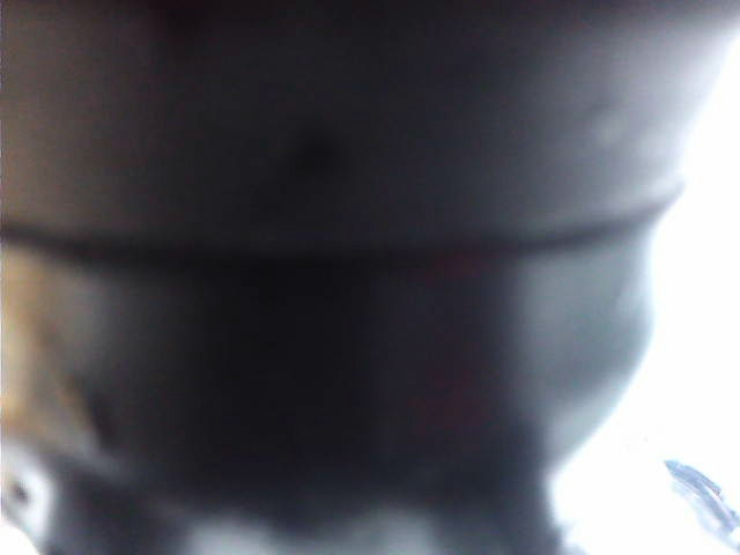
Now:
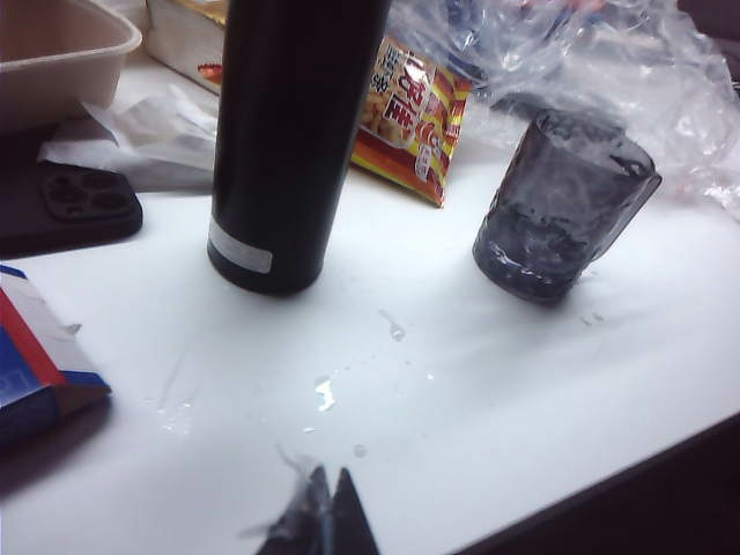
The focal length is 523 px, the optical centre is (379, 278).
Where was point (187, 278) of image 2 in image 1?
out of view
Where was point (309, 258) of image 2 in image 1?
out of view
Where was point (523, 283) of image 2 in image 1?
out of view
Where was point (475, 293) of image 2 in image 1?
out of view
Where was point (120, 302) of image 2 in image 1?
out of view
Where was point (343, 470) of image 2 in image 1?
out of view
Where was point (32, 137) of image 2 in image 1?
out of view
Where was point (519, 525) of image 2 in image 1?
out of view
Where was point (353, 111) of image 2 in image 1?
out of view
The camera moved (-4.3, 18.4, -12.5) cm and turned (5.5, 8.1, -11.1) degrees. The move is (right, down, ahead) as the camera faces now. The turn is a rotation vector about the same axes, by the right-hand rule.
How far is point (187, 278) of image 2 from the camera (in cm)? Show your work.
Match in image 1: out of view, so can't triangulate
Depth ≈ 27.6 cm
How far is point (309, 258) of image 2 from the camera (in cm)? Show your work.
Match in image 1: out of view, so can't triangulate
Depth ≈ 28.0 cm
